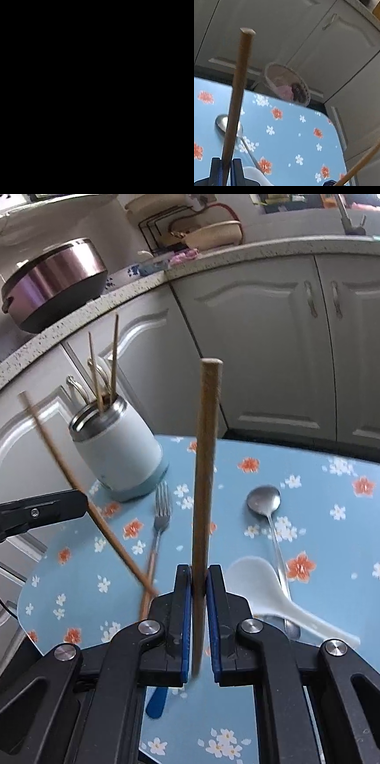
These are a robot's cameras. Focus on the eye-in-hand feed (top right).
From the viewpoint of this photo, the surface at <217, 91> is 34.2 cm away.
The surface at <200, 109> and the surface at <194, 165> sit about 10.0 cm from each other.
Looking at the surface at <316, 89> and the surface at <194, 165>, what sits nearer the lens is the surface at <194, 165>.
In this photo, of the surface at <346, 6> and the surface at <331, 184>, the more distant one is the surface at <346, 6>.
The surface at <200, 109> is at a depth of 29.7 cm.
